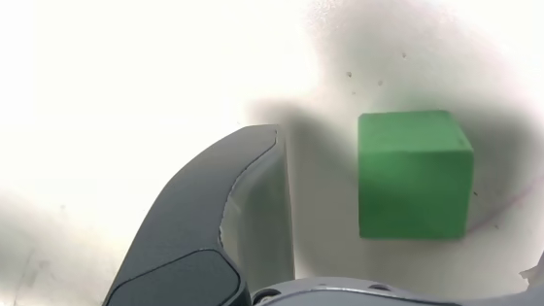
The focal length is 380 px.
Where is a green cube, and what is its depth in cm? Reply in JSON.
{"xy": [415, 175], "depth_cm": 13.8}
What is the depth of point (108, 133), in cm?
20.2
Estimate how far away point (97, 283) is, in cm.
26.1
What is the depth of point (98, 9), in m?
0.171
